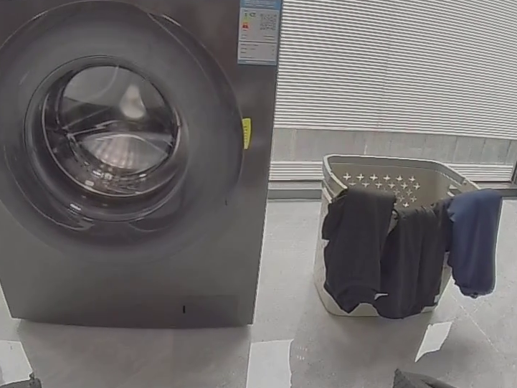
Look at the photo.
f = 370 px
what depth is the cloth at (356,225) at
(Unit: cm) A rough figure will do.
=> about 73 centimetres
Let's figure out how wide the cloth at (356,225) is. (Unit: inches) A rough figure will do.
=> about 5 inches
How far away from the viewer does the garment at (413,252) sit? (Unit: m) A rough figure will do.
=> about 0.73 metres
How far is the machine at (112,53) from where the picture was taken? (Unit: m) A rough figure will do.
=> about 0.56 metres
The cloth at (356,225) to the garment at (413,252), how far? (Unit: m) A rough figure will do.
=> about 0.15 metres
